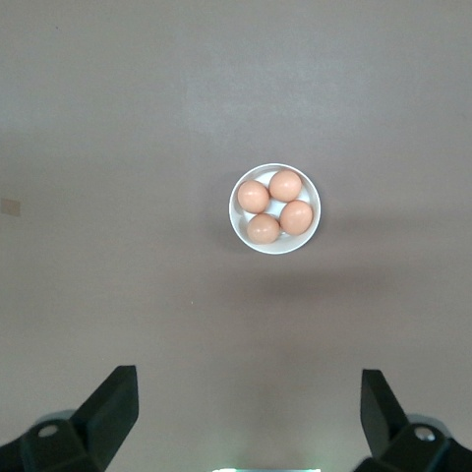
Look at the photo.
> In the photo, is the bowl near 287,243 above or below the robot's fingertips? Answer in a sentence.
The bowl near 287,243 appears above the robot's fingertips in the photo.
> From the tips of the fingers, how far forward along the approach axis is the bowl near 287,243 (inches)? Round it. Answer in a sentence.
The fingertips would draw even with the bowl near 287,243 after a forward move of 14 in.
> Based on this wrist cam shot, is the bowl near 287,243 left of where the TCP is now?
no
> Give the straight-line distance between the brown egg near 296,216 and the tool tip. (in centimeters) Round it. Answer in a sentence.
The brown egg near 296,216 lies roughly 34 cm from the fingertips.
